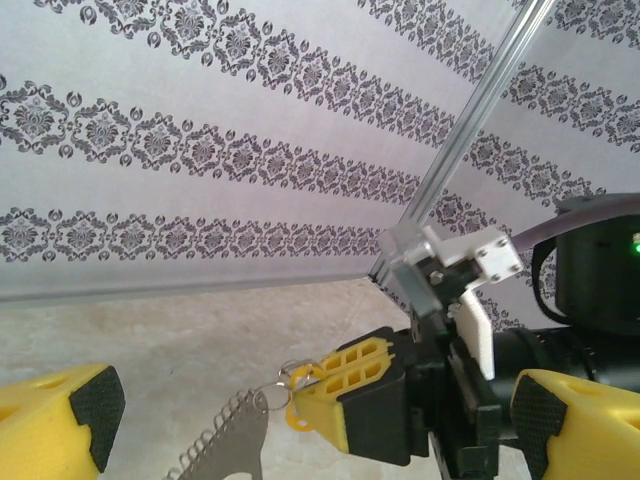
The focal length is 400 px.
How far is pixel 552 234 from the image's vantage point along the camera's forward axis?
194 millimetres

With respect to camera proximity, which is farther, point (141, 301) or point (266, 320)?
point (266, 320)

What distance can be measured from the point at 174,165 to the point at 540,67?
0.661 meters

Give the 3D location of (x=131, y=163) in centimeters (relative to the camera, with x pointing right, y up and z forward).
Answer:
(-21.1, 9.2, 45.4)

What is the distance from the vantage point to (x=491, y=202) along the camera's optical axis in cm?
76.7

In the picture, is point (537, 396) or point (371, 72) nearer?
point (537, 396)

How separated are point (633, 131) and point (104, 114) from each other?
749mm

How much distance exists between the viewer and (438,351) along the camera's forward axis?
0.671 feet

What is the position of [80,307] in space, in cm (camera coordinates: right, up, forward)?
(-27.8, -7.7, 46.7)

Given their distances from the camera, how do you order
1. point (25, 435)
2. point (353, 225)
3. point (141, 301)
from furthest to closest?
point (353, 225) > point (141, 301) > point (25, 435)

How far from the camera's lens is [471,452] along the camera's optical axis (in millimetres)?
178

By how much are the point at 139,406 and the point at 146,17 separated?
0.386 meters

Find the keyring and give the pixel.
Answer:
(228, 440)

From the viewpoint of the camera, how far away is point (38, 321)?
1.397ft

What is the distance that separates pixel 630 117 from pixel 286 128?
0.540 meters

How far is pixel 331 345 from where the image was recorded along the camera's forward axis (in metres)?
0.609

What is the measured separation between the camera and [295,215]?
67.1 centimetres

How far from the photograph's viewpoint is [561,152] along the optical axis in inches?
26.77
